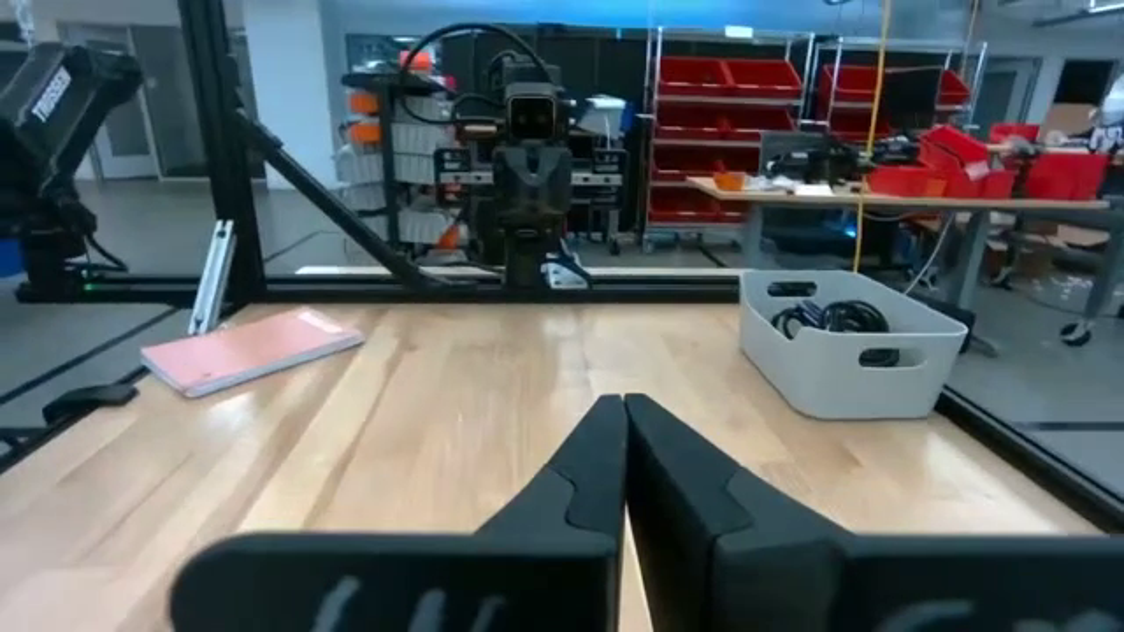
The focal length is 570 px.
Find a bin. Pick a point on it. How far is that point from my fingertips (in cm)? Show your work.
Where the fingertips would meet: at (620, 415), depth: about 10.9 cm
Bin: at (914, 369), depth: about 44.6 cm
Ahead = object depth - fingertip depth = 44.6 - 10.9 = 33.7 cm
Right of the fingertips: about 26.5 cm
Down from the fingertips: about 2.2 cm
Straight-line distance = sqrt(ahead^2 + right^2 + down^2) = sqrt(33.7^2 + 26.5^2 + 2.2^2) = 42.9 cm
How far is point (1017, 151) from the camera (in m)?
2.46
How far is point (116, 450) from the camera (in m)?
0.40
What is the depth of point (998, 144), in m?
2.49
